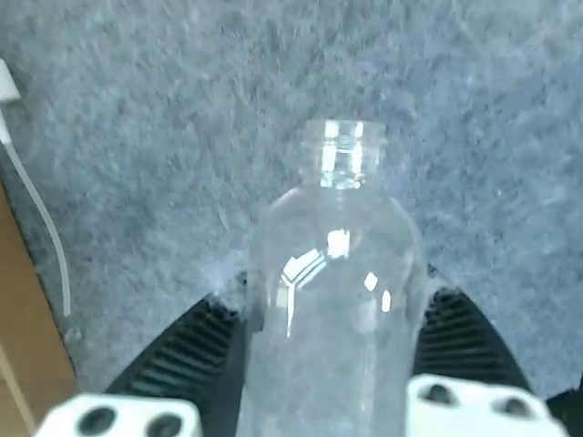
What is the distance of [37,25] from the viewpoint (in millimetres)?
174

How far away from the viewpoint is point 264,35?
170mm

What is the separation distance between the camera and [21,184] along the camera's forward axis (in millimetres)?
201

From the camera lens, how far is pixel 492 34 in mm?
166

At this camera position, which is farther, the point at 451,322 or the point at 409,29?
the point at 409,29

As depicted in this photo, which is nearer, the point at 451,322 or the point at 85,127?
the point at 451,322

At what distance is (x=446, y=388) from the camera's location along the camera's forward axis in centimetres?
7.7

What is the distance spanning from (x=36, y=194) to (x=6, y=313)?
0.058 metres

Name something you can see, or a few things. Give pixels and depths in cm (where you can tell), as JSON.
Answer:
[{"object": "thin tube", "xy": [51, 228], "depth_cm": 19.4}, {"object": "clear bottle", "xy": [339, 237]}]

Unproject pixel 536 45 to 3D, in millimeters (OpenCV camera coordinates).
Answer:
(99, -70, 166)

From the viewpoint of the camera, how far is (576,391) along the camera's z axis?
23.8 centimetres

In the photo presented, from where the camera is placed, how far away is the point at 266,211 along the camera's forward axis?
201 millimetres

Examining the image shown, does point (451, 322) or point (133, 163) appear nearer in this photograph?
point (451, 322)

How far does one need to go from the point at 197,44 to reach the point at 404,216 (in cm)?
12.1

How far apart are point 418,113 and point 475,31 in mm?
37

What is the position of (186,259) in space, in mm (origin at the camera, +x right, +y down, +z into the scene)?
(-54, 21, 213)

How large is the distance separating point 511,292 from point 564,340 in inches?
1.77

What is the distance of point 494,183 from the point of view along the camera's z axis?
0.624ft
